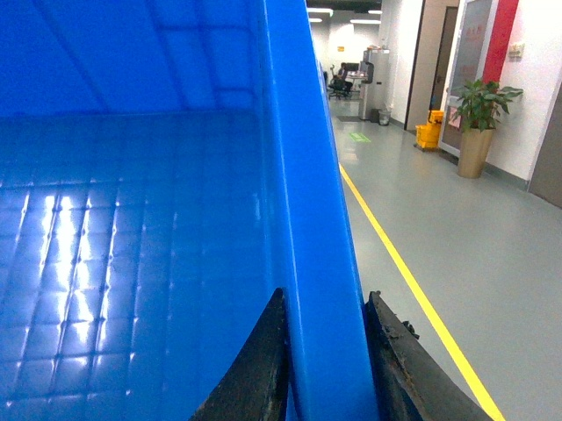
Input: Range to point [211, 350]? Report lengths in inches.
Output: 8.4 inches
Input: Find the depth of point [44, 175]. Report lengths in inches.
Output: 10.7 inches
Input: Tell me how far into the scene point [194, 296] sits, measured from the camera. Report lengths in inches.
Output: 9.0 inches
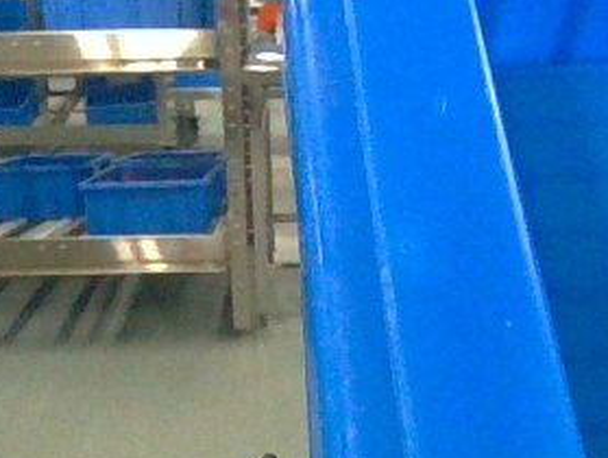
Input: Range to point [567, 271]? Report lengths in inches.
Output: 10.6 inches
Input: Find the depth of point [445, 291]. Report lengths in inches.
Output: 3.2 inches
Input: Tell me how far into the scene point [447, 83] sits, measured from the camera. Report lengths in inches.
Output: 3.8 inches
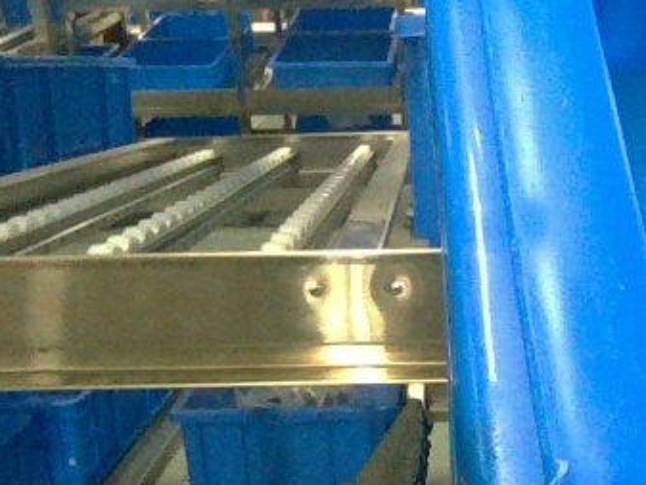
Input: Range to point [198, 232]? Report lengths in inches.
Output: 38.4 inches
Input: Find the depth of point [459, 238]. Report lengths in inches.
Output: 3.9 inches
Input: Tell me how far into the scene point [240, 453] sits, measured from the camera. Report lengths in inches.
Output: 46.4 inches
